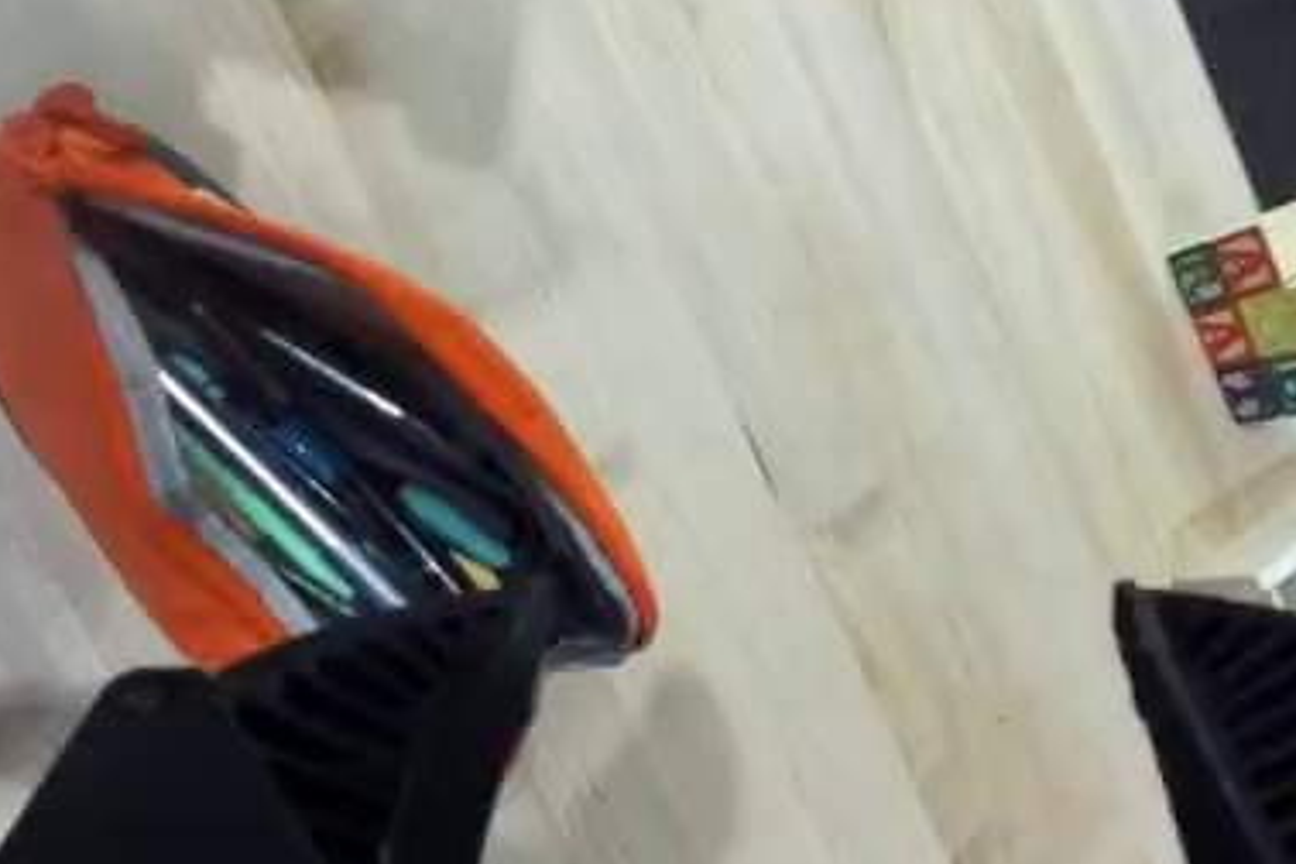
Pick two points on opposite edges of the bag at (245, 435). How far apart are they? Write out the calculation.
True size ≈ 11.6 cm
Edges: (98, 540), (439, 298)
Size in pixels = √((439 - 98)² + (540 - 298)²) = 418 px
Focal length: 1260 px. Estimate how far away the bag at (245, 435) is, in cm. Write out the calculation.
Depth = focal length · true size / size in pixels = 1260 · 11.6 / 418 = 35.0 cm
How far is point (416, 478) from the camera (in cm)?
38.8
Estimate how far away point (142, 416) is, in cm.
30.9
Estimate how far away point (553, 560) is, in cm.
38.4
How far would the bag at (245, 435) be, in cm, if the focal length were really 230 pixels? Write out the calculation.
Depth = focal length · true size / size in pixels = 230 · 11.6 / 418 = 6.4 cm
